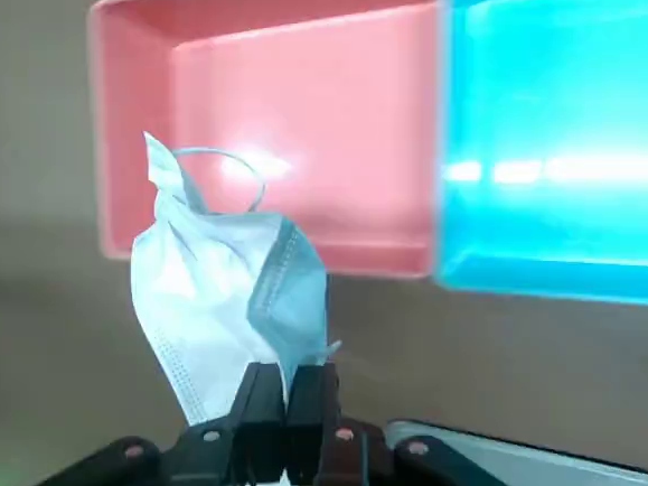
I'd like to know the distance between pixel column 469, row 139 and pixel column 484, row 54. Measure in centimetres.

Approx. 7.2 centimeters.

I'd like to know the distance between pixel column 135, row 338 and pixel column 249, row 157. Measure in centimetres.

Approx. 28.7 centimeters.

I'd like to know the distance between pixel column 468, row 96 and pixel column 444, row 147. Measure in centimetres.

Approx. 10.3 centimeters.

